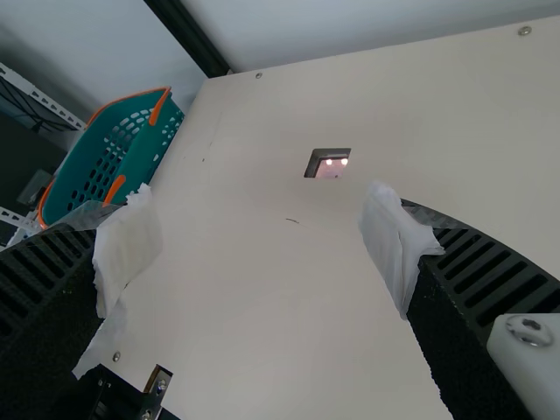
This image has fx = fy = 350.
point [483, 350] distance from viewpoint: 0.06 metres.
point [75, 53] distance from lens: 0.94 metres.
lens-to-point [346, 18] distance: 0.59 metres.
depth at point [382, 293]: 0.38 metres.
point [483, 350] → point [382, 293] length: 0.33 metres.
point [444, 28] observed depth: 0.54 metres.
